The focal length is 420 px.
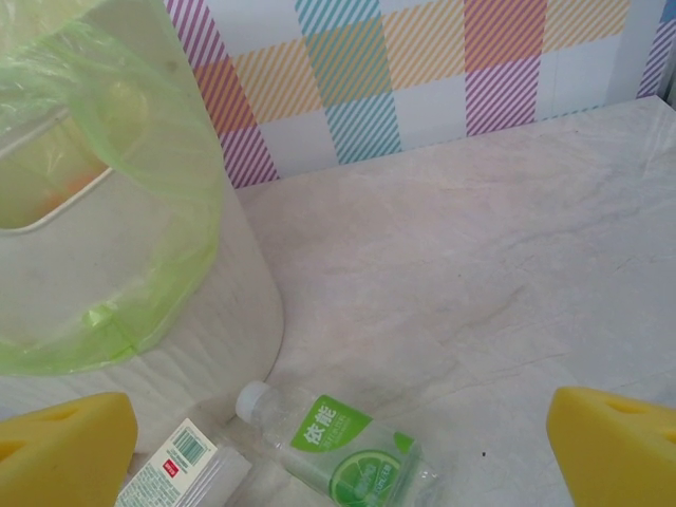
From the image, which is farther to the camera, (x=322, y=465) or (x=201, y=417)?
(x=201, y=417)

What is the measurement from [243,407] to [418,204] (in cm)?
29.0

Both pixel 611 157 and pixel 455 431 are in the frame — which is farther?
pixel 611 157

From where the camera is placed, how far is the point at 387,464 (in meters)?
0.254

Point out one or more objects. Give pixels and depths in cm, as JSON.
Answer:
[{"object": "green-labelled bottle", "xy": [338, 450], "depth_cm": 26.5}]

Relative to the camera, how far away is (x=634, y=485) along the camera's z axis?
0.068m

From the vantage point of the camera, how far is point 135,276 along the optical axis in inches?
8.60

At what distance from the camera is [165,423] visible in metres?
0.310

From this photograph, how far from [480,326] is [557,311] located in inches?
2.59

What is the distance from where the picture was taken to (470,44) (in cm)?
46.9

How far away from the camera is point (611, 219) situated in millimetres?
401

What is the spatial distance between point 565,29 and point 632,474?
0.531 m

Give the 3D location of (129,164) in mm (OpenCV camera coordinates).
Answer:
(-90, -40, 183)

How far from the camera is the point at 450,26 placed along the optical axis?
1.489 ft

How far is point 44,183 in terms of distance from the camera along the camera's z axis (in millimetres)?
173

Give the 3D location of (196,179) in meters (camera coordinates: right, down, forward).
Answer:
(-0.074, -0.041, 0.226)

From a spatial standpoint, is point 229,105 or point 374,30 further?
point 229,105

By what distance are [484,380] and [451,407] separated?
0.034 meters
